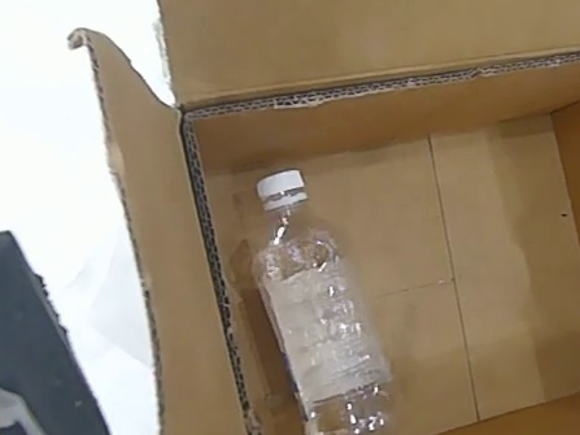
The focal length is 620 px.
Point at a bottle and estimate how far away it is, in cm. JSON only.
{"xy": [317, 309], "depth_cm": 40.1}
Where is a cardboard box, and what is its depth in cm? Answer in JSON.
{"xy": [461, 4], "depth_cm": 27.5}
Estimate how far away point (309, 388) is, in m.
0.395
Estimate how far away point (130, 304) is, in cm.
41.5
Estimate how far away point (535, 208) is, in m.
0.490
